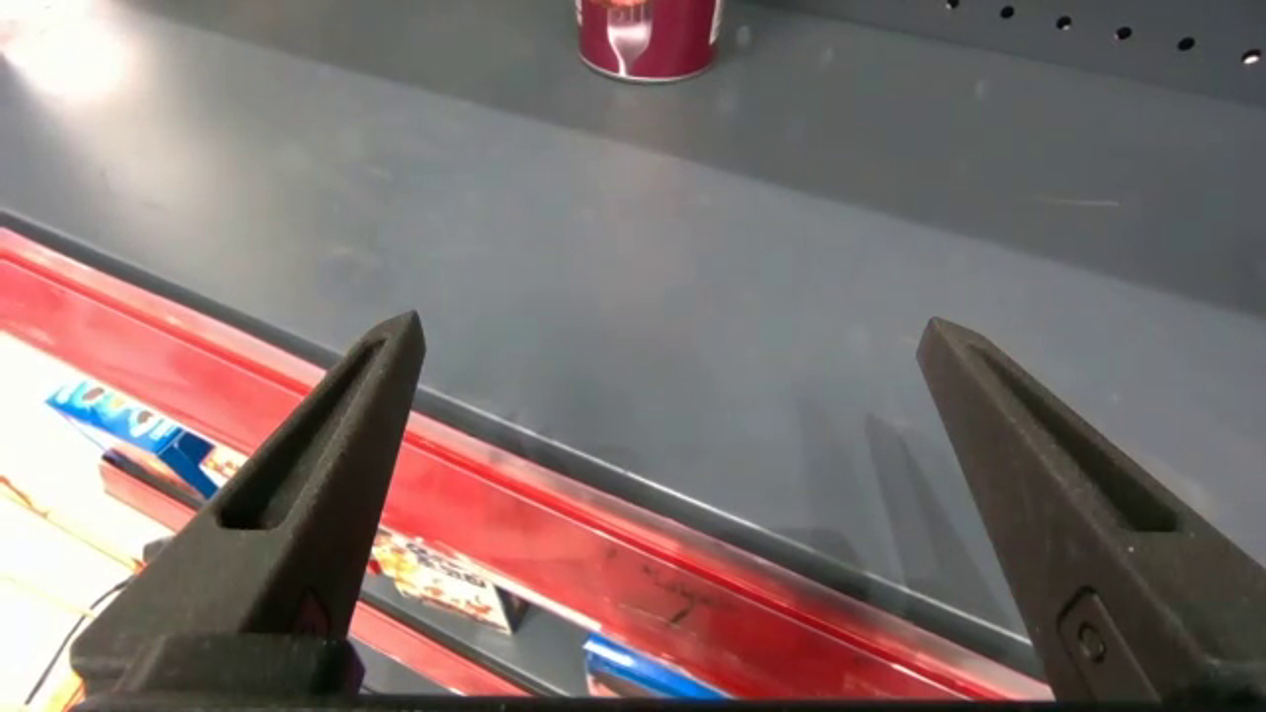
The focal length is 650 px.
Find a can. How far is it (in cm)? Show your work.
Location: (647, 38)
Edge pixels: (580, 41), (715, 41)
Size in the image = 715 - 580 = 135 px
Physical size ≈ 5.9 cm
Distance from the camera = focal length × physical size / size in the image = 650 × 5.9 / 135 = 28.4 cm
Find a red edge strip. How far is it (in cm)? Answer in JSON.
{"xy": [776, 639], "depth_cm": 15.1}
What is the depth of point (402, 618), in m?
0.512
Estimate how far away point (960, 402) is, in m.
0.108
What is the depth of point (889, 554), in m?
0.150
